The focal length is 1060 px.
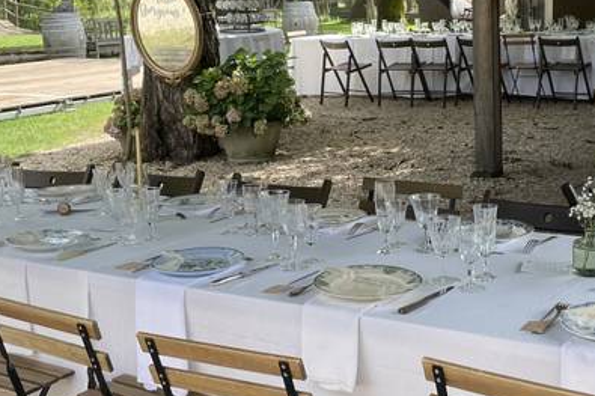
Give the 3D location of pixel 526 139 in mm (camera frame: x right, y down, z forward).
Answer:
(2248, -574, 10278)

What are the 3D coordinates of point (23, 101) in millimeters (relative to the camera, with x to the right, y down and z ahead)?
(-3720, -1302, 14667)

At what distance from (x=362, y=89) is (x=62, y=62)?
32.8 ft

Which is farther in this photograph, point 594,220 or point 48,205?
point 48,205

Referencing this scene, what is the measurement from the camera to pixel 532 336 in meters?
2.50

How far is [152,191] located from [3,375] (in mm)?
876

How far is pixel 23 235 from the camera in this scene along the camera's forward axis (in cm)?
375

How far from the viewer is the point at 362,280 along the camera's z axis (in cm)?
298

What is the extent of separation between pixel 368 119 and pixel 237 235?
8.66 metres

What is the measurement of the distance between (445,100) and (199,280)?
10477 millimetres

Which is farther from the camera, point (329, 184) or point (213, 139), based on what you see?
point (213, 139)

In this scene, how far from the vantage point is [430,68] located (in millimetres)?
13552

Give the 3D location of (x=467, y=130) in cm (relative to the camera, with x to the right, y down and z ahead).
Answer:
(180, -71, 1110)

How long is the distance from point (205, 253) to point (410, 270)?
700 millimetres

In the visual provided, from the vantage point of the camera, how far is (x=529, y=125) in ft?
36.7

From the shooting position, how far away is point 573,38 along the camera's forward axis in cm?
1256

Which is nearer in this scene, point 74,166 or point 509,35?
point 74,166

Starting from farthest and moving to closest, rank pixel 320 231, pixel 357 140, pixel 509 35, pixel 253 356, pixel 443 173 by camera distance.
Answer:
pixel 509 35 → pixel 357 140 → pixel 443 173 → pixel 320 231 → pixel 253 356

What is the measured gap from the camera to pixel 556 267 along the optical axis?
306 centimetres

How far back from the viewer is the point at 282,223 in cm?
326

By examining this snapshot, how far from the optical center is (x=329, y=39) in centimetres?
1442

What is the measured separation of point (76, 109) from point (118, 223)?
10.6 metres

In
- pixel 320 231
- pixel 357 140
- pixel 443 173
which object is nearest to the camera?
pixel 320 231
